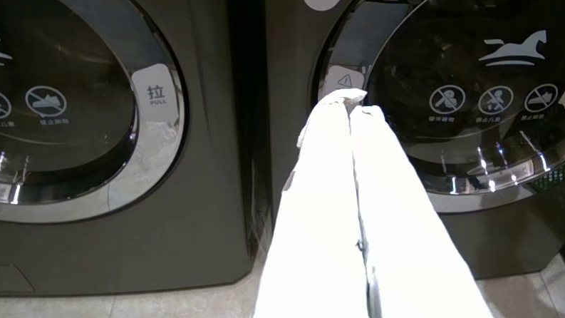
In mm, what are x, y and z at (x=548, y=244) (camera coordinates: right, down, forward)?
(589, 190, 1025)

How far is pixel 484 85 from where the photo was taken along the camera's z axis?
2.258ft

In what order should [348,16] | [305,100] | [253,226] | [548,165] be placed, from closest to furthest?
[348,16] → [305,100] → [548,165] → [253,226]

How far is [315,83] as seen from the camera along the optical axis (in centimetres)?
67.5

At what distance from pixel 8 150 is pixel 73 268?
34.3 centimetres

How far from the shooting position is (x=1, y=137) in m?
0.736

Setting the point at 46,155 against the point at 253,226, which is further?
the point at 253,226

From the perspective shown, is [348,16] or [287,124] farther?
[287,124]

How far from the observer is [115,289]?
1.076m

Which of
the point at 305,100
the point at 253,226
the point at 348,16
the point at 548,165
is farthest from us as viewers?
the point at 253,226

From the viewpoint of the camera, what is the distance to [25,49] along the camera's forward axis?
630 millimetres

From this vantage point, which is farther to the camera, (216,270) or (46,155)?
(216,270)

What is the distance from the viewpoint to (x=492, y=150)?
803 millimetres

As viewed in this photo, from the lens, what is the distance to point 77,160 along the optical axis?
790 mm

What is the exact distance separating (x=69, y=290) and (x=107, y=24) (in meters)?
0.699

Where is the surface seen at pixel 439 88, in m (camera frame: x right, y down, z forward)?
(0.234, -0.106, 0.689)

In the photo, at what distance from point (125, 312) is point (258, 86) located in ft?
2.126

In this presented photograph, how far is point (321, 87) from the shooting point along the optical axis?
67.8 cm

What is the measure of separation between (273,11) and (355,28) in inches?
4.25

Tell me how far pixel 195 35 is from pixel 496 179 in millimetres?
583

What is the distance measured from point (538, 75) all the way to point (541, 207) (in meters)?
0.347

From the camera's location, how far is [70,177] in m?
0.817

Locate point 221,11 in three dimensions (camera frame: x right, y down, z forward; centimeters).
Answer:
(-8.0, -19.6, 62.0)
